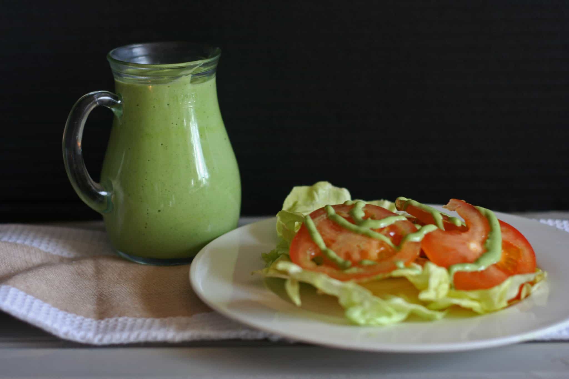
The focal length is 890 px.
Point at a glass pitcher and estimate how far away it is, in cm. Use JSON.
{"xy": [159, 154], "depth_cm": 55.7}
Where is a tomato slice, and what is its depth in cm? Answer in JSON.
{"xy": [353, 245], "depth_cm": 49.1}
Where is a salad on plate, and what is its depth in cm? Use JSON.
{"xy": [399, 257], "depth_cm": 48.3}
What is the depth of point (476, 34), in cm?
68.2
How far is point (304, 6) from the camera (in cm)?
66.9
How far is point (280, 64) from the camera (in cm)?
68.5
